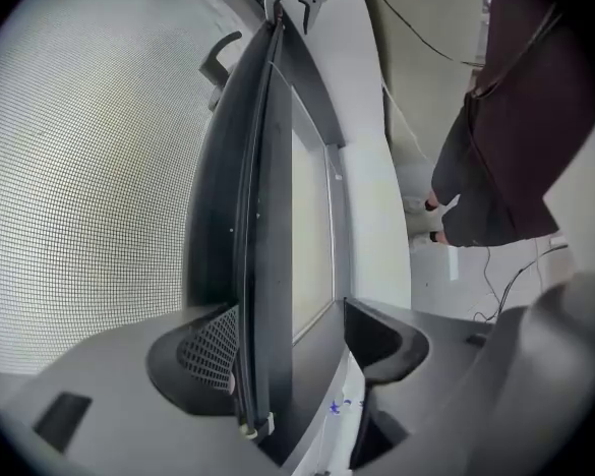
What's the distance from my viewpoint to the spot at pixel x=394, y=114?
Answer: The spot at pixel x=394, y=114 sits 0.567 meters from the camera.
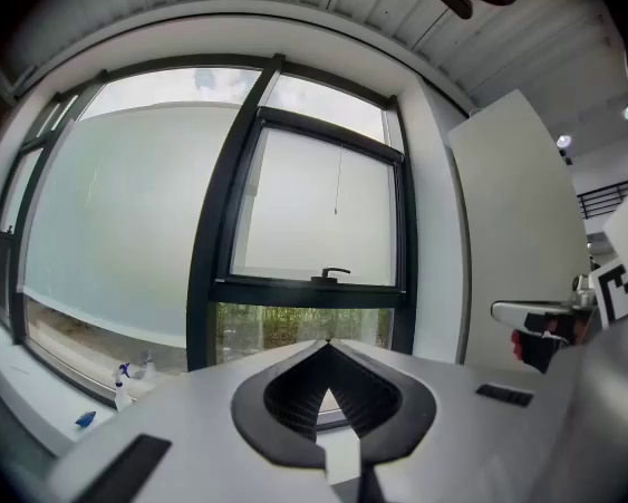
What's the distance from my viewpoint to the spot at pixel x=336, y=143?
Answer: The spot at pixel x=336, y=143 sits 0.836 meters from the camera.
